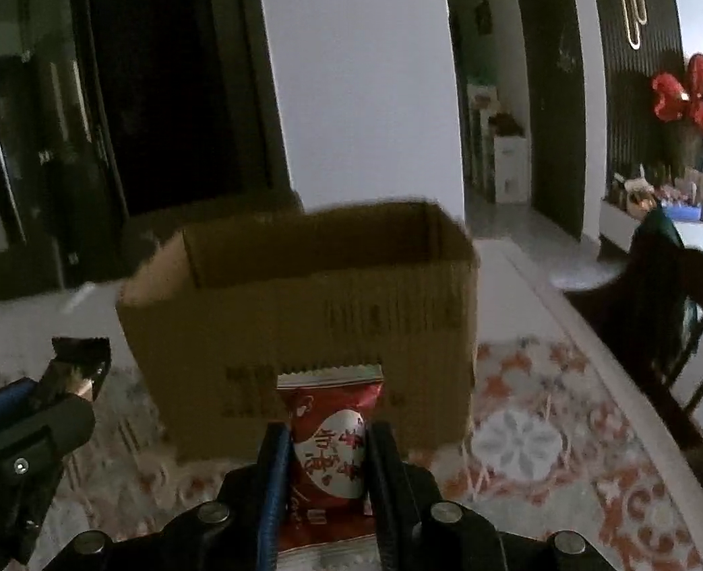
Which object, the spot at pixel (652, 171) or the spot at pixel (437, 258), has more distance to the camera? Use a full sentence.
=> Of the spot at pixel (652, 171) and the spot at pixel (437, 258), the one sitting further away is the spot at pixel (652, 171).
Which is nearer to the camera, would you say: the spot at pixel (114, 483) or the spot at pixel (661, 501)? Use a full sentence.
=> In the comparison between the spot at pixel (114, 483) and the spot at pixel (661, 501), the closer to the camera is the spot at pixel (661, 501).
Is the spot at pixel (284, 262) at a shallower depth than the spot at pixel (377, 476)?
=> No
